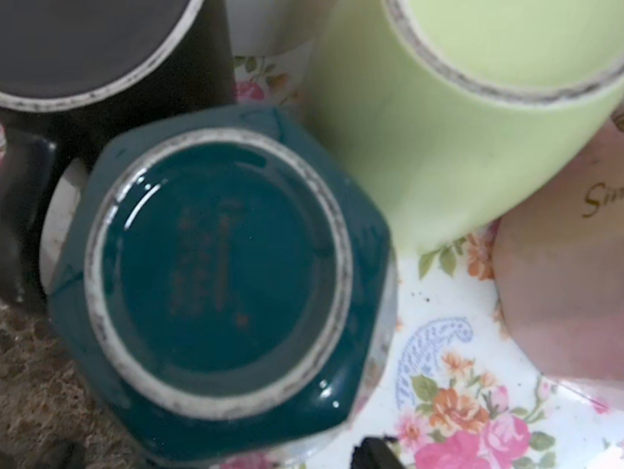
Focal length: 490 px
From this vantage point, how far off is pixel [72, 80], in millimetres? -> I'd estimate 103 millimetres.
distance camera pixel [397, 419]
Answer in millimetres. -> That's 194 millimetres.
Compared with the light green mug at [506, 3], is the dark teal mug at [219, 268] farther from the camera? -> no
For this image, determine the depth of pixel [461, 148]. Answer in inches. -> About 4.6 inches from the camera.
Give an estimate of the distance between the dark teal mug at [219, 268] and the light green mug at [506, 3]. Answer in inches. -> My estimate is 3.2 inches.
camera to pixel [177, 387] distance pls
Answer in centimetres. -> I'd estimate 7.8 centimetres.
